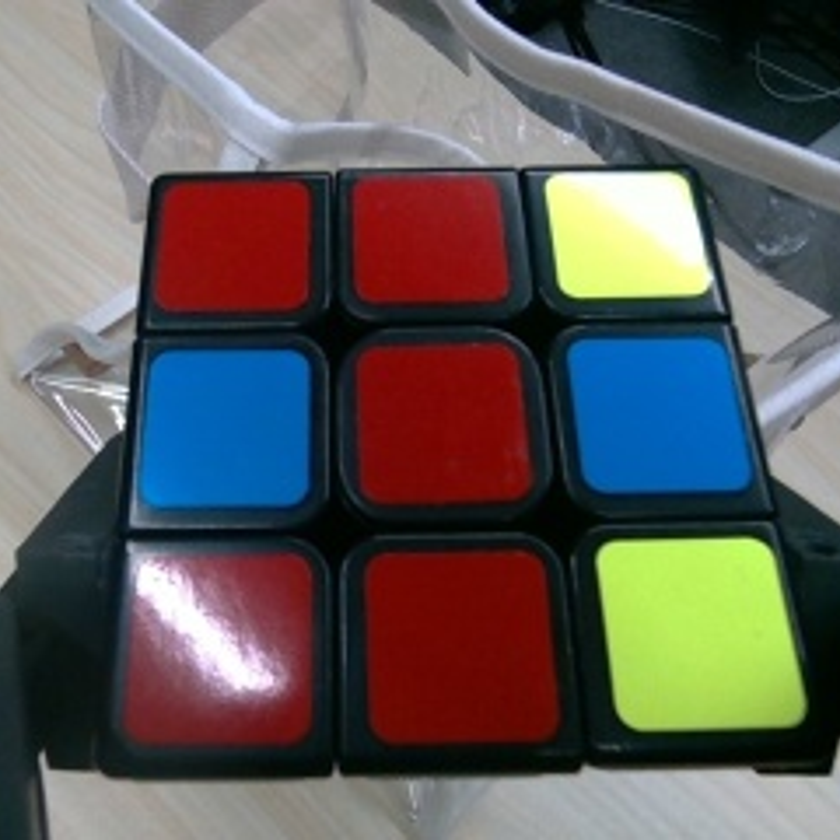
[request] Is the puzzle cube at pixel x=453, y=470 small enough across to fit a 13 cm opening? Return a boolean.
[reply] True
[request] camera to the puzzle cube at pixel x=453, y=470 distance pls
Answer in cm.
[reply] About 5.9 cm.
